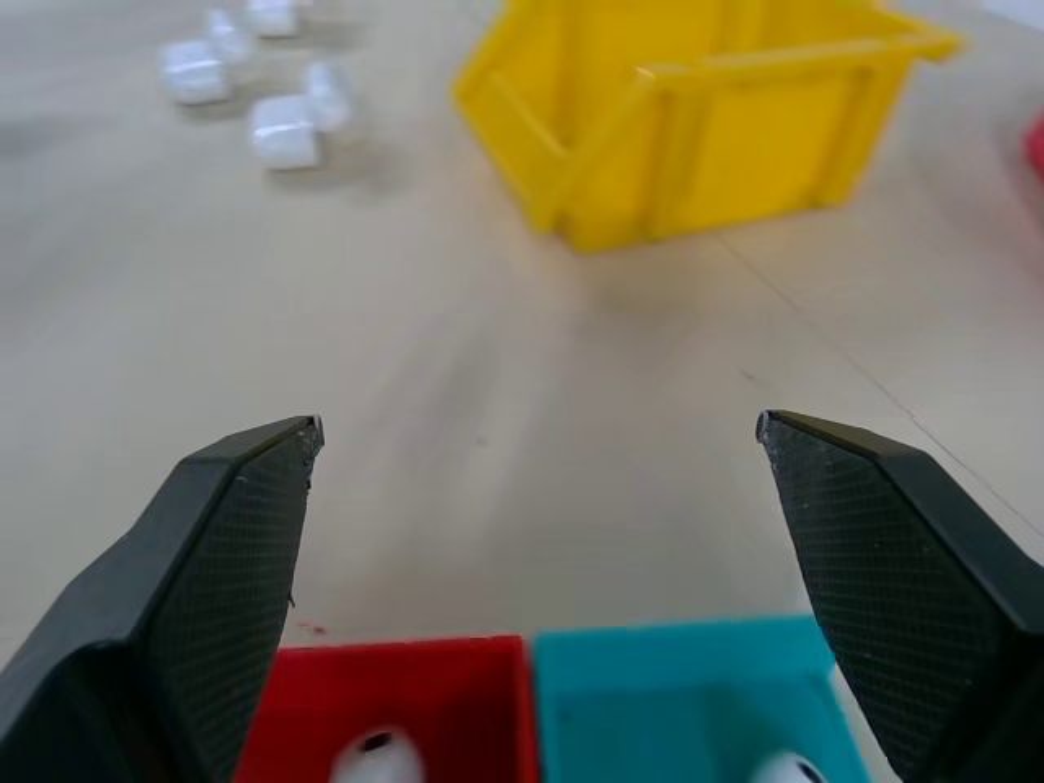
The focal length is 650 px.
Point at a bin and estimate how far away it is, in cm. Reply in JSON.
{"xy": [700, 115], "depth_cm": 23.9}
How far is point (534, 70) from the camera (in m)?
0.316
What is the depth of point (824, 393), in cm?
24.0
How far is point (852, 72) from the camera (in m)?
0.255
